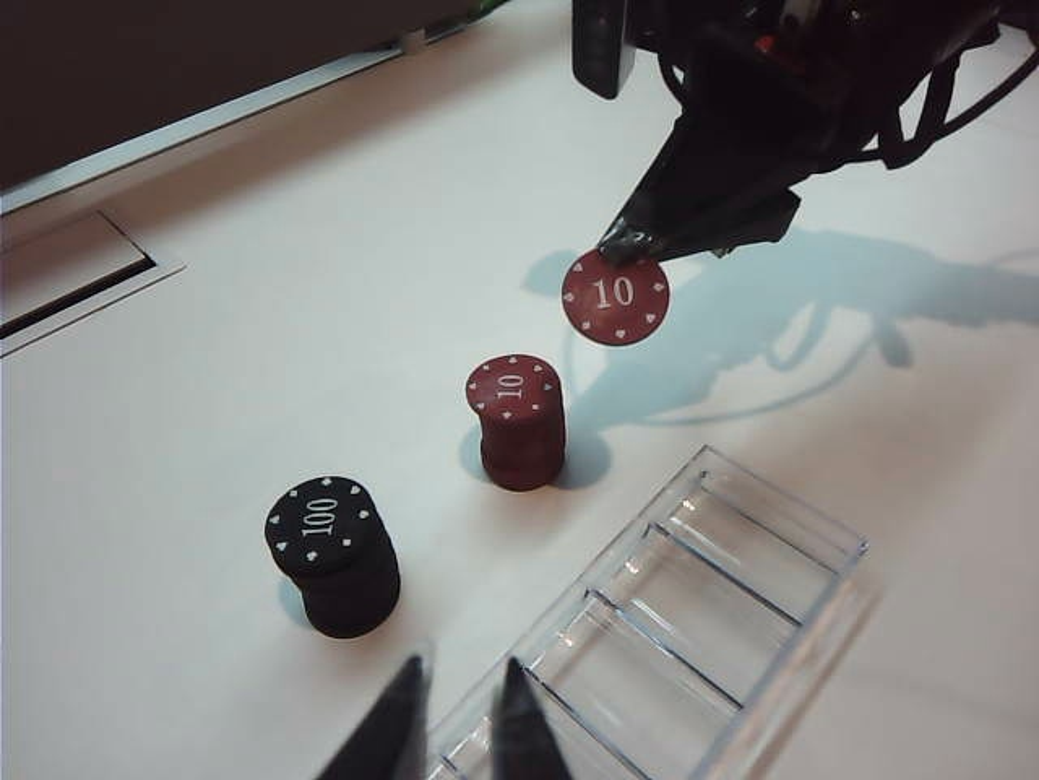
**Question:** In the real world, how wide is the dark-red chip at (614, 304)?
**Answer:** Around 1.5 in across.

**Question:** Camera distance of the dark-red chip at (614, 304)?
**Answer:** Roughly 10.3 in.

